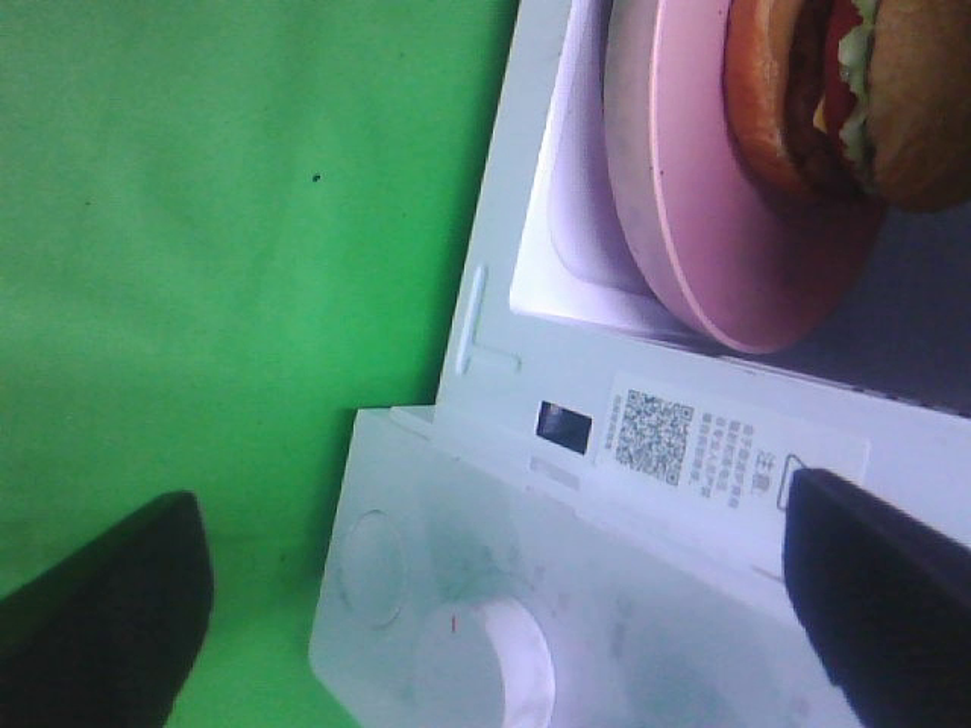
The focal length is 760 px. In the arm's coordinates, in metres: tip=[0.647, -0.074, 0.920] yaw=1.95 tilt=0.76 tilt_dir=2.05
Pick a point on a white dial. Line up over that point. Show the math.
White dial: pixel (481, 669)
Spot straight below the gripper: (145, 342)
Gap right in the picture ≈ 0.031 m
Gap up in the picture ≈ -0.064 m
Picture right, in the arm's axes = (cos(yaw), sin(yaw)) = (cos(1.95), sin(1.95)) = (-0.370, 0.929)
Picture up, in the arm's axes = (-sin(yaw), cos(yaw)) = (-0.929, -0.370)
Move = gap right · picture right + gap up · picture up = 0.031 · (-0.370, 0.929) + (-0.064) · (-0.929, -0.370) = (0.048, 0.052) m
Goal = tip + move = (0.647, -0.074) + (0.048, 0.052) = (0.695, -0.022) m
Length of the move = √(0.048² + 0.052²) = 0.071 m
Lined up to begin with (within 0.02 m)? 0.071 ≥ 0.02, so no
